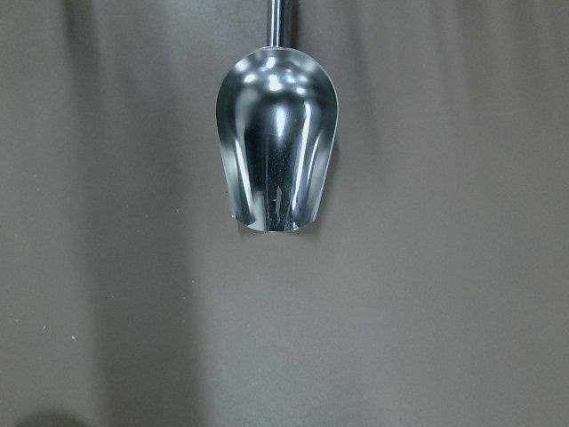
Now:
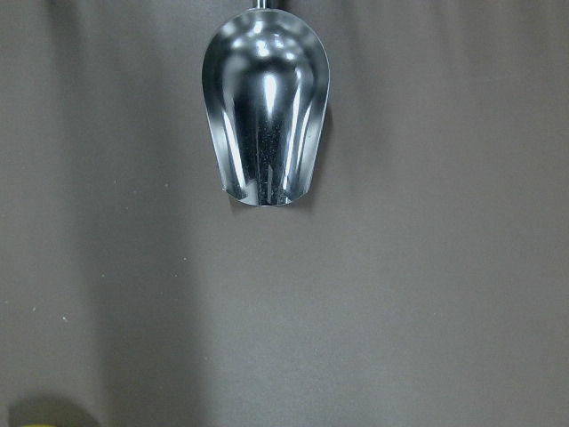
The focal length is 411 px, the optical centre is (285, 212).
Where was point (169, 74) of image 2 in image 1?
[182, 102]
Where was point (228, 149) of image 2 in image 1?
[238, 176]
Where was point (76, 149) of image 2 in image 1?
[90, 172]
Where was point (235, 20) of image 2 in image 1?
[248, 57]
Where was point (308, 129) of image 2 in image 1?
[316, 159]
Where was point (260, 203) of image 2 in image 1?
[267, 229]
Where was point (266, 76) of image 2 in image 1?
[276, 107]
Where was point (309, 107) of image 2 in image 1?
[317, 139]
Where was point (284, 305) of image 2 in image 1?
[288, 328]
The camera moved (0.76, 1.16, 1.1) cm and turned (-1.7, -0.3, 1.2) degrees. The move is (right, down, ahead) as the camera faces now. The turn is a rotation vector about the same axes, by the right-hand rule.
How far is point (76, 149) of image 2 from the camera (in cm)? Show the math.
Same point in image 1: (90, 172)
Lens distortion: small
With the camera's turn undone = (90, 172) rotated by (1.7, 0.3, -1.2) degrees = (91, 164)
Disparity in x = 91 - 76 = 15 px
Pixels from centre = 91 - 285 = -194 px
Depth = (focal length × move right - pixels from centre × move ahead) / disparity = (411 × 0.76 - (-194) × 1.1) / 15 = (312.36 - (-213.4)) / 15 = 525.76 / 15 = 35.1 cm
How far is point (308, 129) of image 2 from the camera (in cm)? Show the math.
Same point in image 1: (316, 159)
Lens distortion: small
With the camera's turn undone = (316, 159) rotated by (1.7, 0.3, -1.2) degrees = (317, 146)
Disparity in y = 146 - 129 = 17 px
Pixels from centre = 146 - 212 = -66 px
Depth = (focal length × move down - pixels from centre × move ahead) / disparity = (411 × 1.16 - (-66) × 1.1) / 17 = (476.76 - (-72.6)) / 17 = 549.36 / 17 = 32.3 cm
